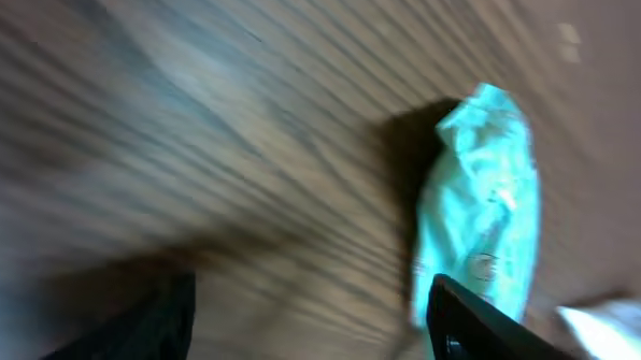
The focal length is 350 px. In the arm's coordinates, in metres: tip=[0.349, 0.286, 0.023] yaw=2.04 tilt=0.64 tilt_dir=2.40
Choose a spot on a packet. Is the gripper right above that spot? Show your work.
Packet: at (481, 220)
Going straight down, the gripper lands at: (262, 253)
Error right in the image ~ 0.076 m
Error up in the image ~ 0.005 m
Image right, in the arm's axes = (cos(yaw), sin(yaw)) = (cos(2.04), sin(2.04)) = (-0.452, 0.892)
Image up, in the arm's axes = (-sin(yaw), cos(yaw)) = (-0.892, -0.452)
Move = error right * image right + error up * image up = 0.076 * (-0.452, 0.892) + 0.005 * (-0.892, -0.452) = (-0.039, 0.066) m
Target = tip + move = (0.349, 0.286) + (-0.039, 0.066) = (0.310, 0.352) m
Length of the move = sqrt((-0.039)**2 + 0.066**2) = 0.077 m
Lined up (within 0.02 m)? 0.077 >= 0.02, so no
